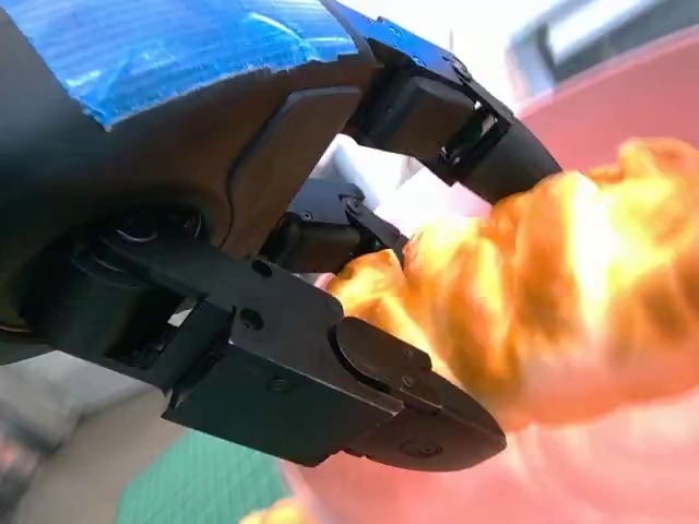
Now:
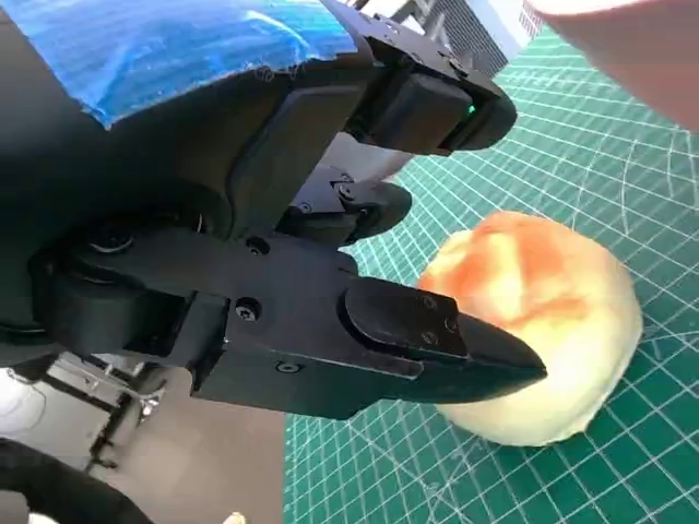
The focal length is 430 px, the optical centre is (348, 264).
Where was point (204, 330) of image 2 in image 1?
on the gripper
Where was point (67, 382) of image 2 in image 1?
out of view
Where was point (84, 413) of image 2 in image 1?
out of view
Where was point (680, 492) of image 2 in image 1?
out of view
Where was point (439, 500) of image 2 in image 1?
out of view
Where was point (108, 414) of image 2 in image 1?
out of view
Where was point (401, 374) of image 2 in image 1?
on the gripper
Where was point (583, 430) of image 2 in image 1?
out of view
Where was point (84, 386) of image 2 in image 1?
out of view
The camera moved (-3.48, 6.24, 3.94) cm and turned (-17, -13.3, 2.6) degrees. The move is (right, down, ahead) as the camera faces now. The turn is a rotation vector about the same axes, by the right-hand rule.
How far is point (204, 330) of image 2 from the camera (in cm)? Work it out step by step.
In image 1: it moves with the camera, so can't triangulate
Depth ≈ 6.7 cm
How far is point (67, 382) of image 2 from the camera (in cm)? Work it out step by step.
In image 1: out of view, so can't triangulate
Depth ≈ 239.0 cm
